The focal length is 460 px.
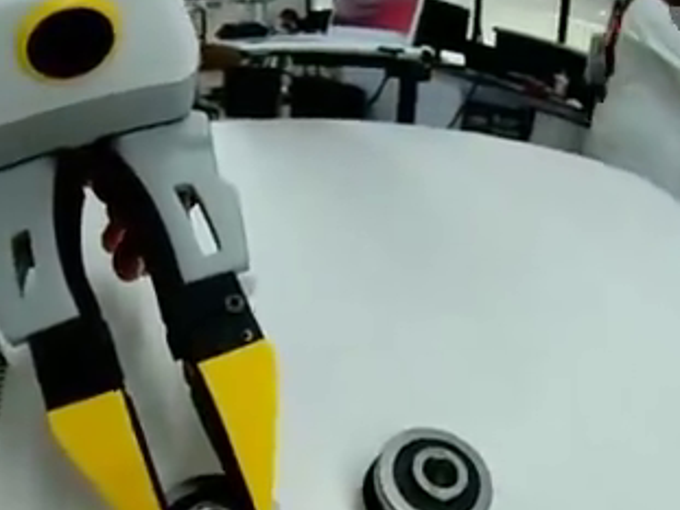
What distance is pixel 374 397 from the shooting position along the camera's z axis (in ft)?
0.610

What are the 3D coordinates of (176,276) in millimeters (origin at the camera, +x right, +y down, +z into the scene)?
(-45, 5, 123)

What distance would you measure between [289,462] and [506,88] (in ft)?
6.585

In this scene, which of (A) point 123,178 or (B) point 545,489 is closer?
(A) point 123,178

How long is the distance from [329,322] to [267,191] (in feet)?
0.546

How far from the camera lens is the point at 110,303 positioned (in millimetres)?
215

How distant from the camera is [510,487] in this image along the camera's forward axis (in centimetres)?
15.6

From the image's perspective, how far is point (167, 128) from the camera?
0.141m

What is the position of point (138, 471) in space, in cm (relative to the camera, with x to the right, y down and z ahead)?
(-4.8, 5.2, 9.5)

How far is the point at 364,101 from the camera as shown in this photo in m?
2.146

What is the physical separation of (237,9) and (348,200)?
3410mm

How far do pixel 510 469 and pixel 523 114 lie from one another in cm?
201.0

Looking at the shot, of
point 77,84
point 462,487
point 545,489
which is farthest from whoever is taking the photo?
point 545,489

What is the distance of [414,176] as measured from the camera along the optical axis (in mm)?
445

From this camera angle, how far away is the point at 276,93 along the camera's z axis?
2.755 m

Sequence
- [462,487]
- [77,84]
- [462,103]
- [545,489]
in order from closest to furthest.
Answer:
[77,84] → [462,487] → [545,489] → [462,103]

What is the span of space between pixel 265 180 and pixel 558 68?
2.466 meters

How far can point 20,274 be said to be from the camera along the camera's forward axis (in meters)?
0.108

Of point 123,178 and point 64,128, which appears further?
point 123,178

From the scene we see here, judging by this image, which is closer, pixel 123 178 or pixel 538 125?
pixel 123 178

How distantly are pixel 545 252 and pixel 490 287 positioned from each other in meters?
0.101

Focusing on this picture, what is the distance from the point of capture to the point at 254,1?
3.030 meters

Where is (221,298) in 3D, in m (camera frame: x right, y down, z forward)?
(-0.032, 0.012, 0.124)
